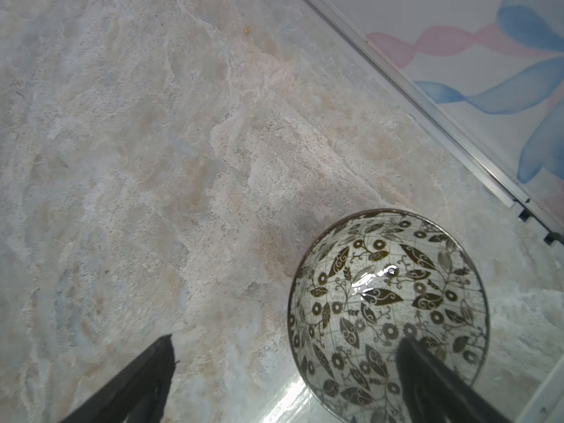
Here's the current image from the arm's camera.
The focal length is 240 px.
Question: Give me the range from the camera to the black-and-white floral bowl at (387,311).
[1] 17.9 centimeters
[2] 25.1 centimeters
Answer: 1

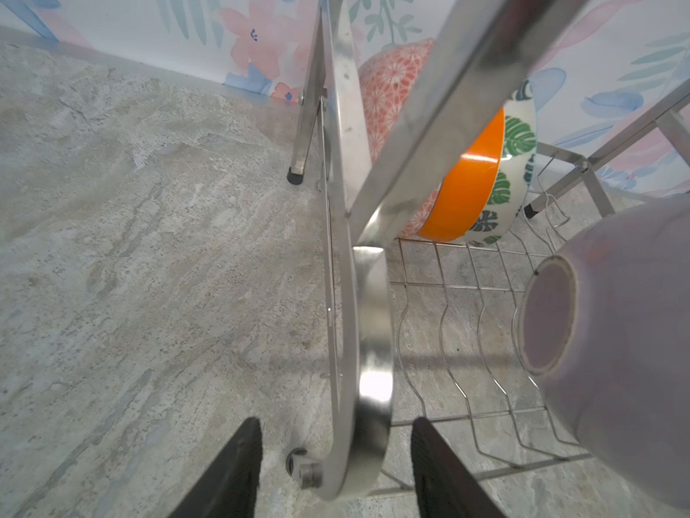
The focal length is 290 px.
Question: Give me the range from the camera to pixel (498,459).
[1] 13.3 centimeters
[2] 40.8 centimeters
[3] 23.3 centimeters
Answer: 3

